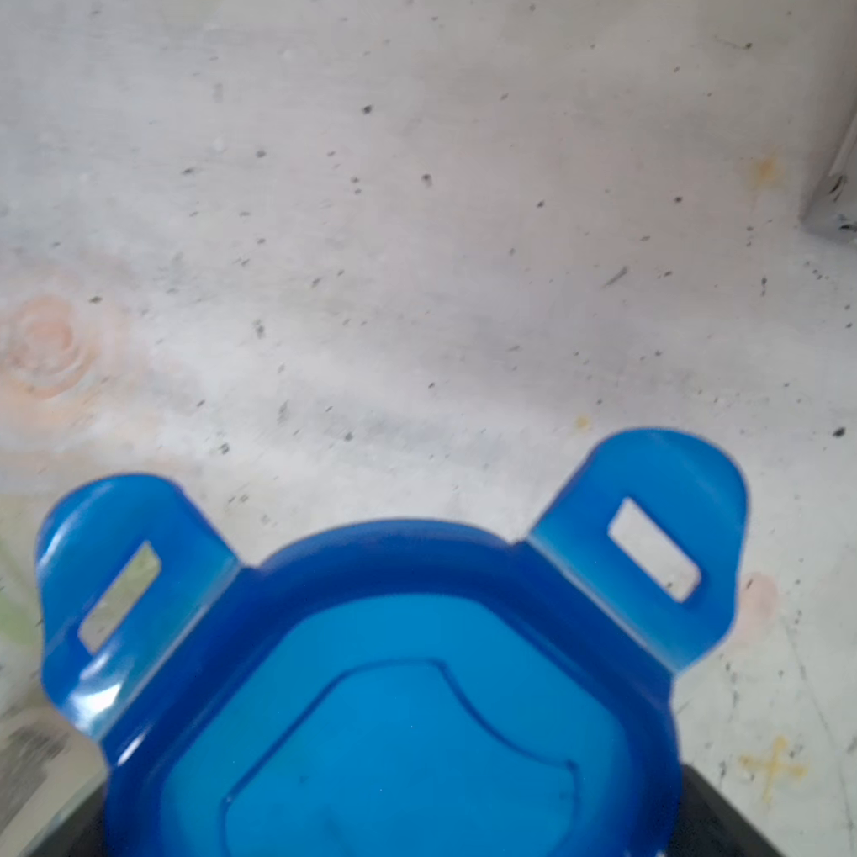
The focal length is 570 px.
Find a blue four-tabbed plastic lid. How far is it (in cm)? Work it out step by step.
Location: (380, 725)
Opposite edges: (47, 690), (669, 690)
Apparent size = 669 - 47 = 622 px
Real size ≈ 9.1 cm
Distance from the camera = focal length × real size / apparent size = 570 × 9.1 / 622 = 8.3 cm
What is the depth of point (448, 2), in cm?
20.2
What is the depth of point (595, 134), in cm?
20.4
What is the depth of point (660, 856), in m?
0.091
